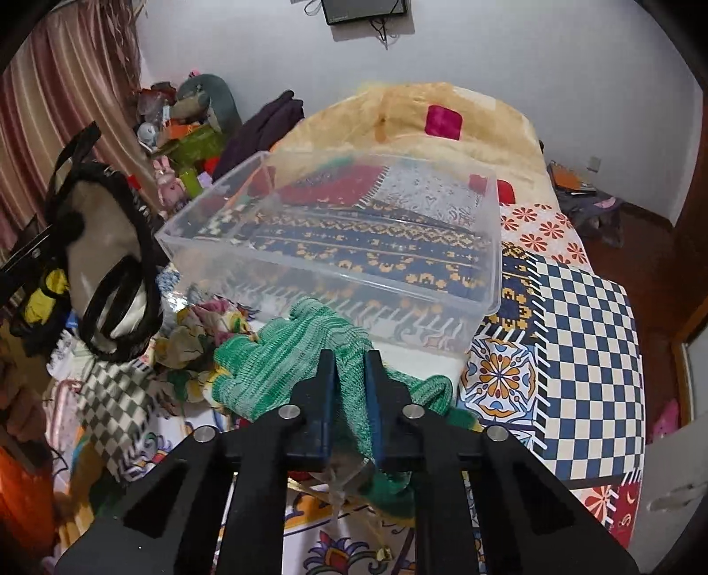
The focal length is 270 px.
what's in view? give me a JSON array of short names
["clear plastic bin", "green knit fabric item", "bed with patterned sheet", "yellowish blanket", "striped curtain", "dark cloth", "pile of toys", "black gripper jaws", "wall-mounted box with cables"]

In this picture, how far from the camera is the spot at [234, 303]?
23.9 centimetres

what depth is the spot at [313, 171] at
28.2 centimetres

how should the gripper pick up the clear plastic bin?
pinch one wall at the rim, gently

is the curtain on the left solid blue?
no, it's striped in reddish and beige tones

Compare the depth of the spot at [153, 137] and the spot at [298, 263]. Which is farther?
The spot at [153, 137]

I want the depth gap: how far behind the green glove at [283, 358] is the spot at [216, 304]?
7.0 centimetres

